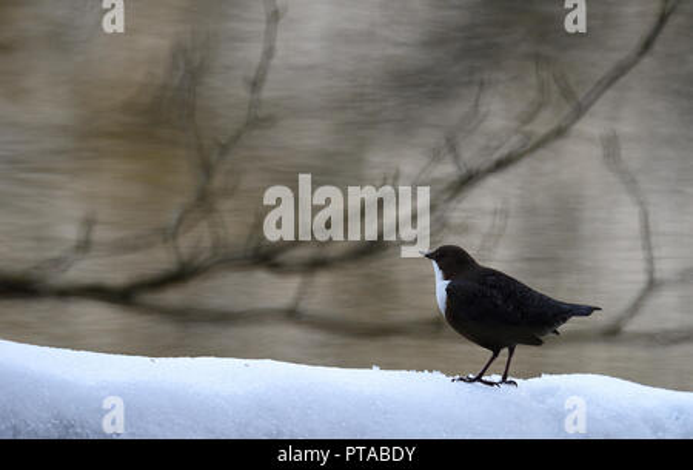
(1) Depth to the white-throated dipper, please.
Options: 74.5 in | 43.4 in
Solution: 43.4 in
